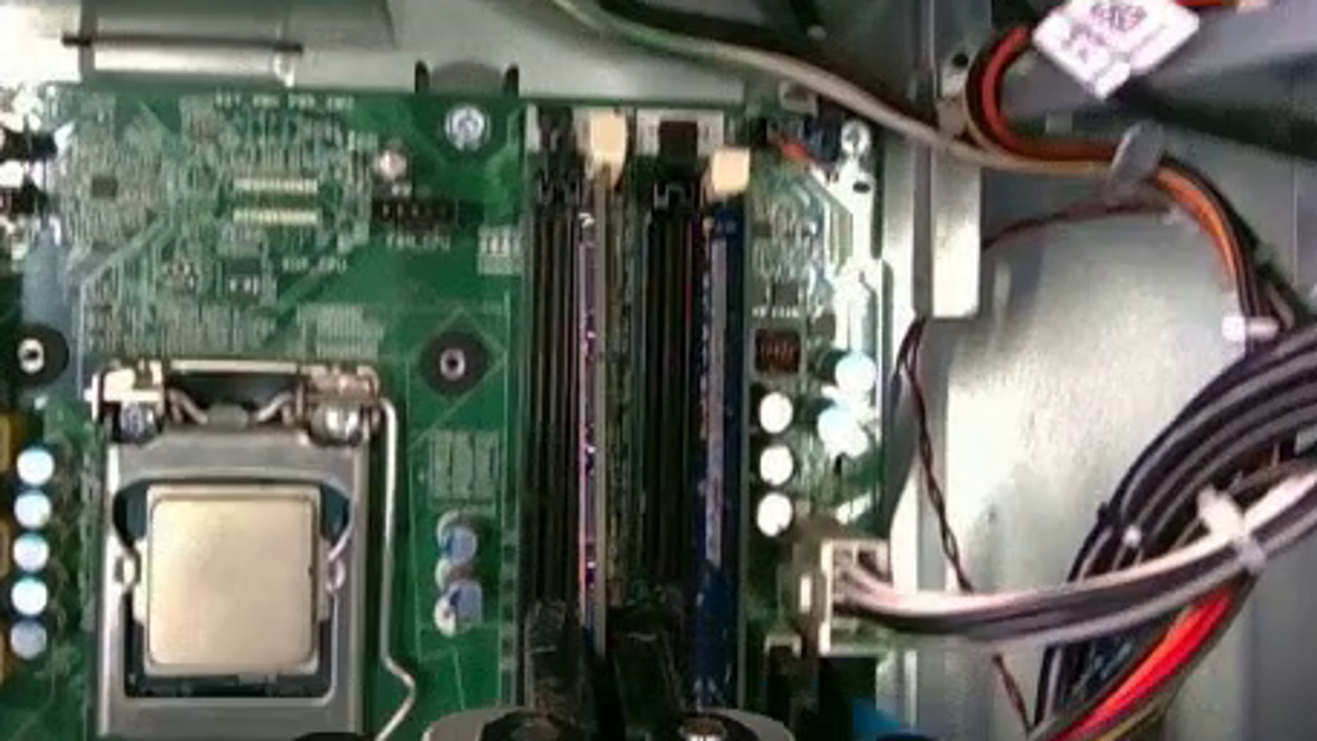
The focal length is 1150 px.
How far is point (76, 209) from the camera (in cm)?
20.6
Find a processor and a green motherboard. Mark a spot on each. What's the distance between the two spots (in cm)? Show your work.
Processor: at (231, 583), depth ≈ 19.9 cm
Green motherboard: at (272, 191), depth ≈ 20.9 cm
Gap across the image ≈ 6.9 cm
Depth gap = 20.9 − 19.9 = 1.0 cm
Distance = √(gap across the image² + depth gap²) = √(6.9² + 1.0²) = 7.0 cm
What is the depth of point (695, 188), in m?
0.20
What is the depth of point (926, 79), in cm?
22.5
